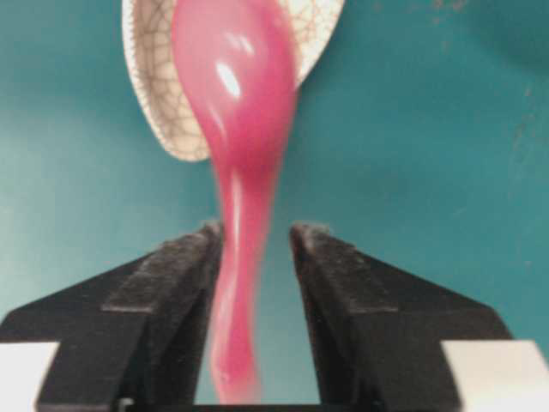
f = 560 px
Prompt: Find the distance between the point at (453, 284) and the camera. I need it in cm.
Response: 29 cm

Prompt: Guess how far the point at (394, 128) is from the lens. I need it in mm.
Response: 235 mm

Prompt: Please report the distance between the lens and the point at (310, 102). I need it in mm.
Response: 214 mm

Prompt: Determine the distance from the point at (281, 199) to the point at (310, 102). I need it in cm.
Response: 4 cm

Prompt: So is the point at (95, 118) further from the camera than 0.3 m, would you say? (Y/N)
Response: N

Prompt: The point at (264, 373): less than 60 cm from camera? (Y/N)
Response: Y

